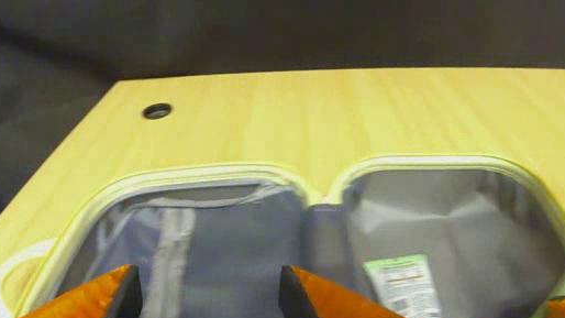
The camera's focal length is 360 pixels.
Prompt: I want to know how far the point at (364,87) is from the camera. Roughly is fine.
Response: 60 centimetres or so.

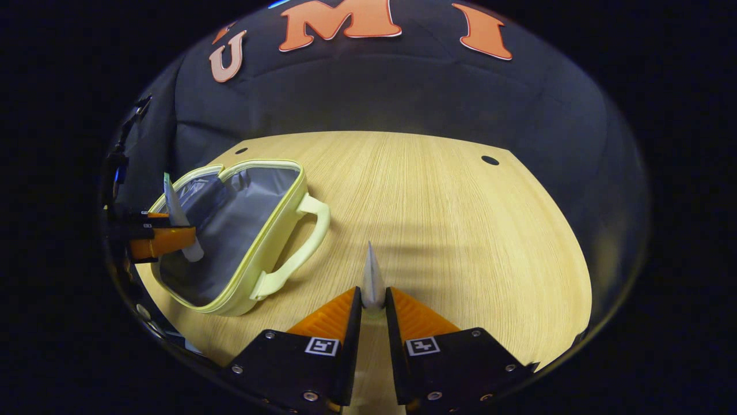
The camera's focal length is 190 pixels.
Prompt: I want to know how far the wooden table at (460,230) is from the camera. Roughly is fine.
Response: 26 centimetres or so.

